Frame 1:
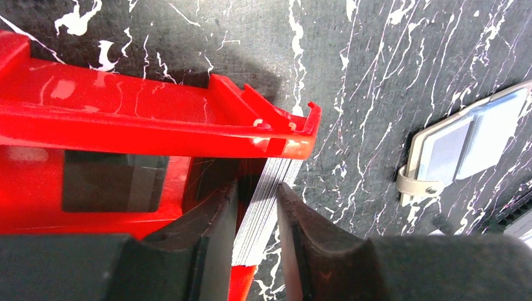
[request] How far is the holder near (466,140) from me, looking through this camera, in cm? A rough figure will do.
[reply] 29
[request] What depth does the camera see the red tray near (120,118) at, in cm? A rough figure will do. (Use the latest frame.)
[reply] 7
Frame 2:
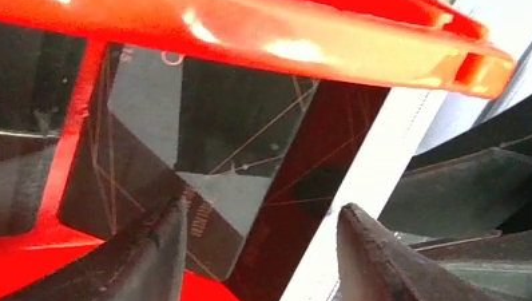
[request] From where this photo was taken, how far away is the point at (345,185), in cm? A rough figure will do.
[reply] 15
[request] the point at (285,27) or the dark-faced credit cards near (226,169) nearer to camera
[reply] point at (285,27)
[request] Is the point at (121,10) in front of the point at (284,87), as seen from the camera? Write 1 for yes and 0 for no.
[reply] 1
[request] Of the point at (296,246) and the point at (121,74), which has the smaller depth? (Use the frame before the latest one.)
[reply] point at (296,246)
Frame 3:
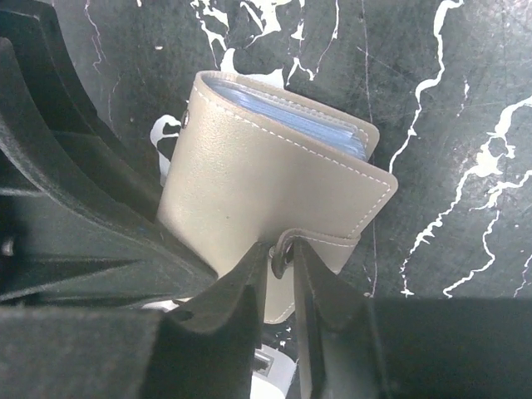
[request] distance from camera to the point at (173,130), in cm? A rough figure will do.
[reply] 17
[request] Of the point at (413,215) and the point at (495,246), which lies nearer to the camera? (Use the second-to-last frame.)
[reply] point at (495,246)
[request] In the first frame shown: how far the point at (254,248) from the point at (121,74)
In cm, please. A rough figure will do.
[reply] 12
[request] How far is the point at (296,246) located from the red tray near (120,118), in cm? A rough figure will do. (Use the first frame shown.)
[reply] 6
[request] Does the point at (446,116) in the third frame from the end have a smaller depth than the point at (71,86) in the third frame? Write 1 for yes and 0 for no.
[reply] 0
